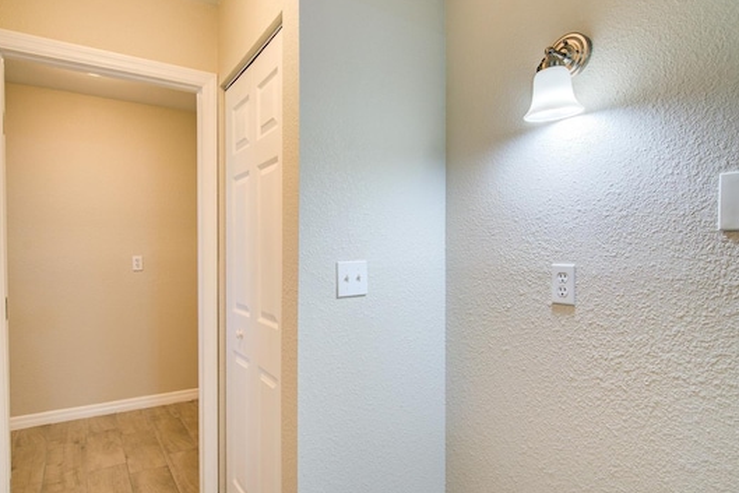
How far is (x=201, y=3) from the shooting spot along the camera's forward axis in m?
1.90

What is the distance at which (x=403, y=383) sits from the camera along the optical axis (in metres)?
1.35

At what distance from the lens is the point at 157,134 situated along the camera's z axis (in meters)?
3.12

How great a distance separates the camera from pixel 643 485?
0.93m

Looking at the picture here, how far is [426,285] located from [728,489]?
0.84 meters

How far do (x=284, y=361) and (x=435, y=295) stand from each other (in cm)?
56

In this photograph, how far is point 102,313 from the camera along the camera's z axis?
2934mm

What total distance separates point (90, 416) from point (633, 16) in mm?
3742

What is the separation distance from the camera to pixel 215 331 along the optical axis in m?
1.89

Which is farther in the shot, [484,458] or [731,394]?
[484,458]

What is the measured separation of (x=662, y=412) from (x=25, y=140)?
365 cm

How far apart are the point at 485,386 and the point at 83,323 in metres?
2.96

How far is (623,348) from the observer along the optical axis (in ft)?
3.16

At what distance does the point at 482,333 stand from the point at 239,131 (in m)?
1.28

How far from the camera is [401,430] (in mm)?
1346

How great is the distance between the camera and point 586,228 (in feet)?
3.42

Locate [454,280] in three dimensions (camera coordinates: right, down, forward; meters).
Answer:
(0.29, 0.12, 1.40)

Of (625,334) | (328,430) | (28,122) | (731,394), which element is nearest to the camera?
(731,394)

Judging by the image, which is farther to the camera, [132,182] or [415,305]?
[132,182]

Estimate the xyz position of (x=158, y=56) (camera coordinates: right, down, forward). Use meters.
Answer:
(-0.96, -0.86, 1.81)

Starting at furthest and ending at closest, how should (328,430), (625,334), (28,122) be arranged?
(28,122), (328,430), (625,334)

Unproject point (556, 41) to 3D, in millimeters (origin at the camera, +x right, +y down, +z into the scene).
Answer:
(488, -538, 1105)
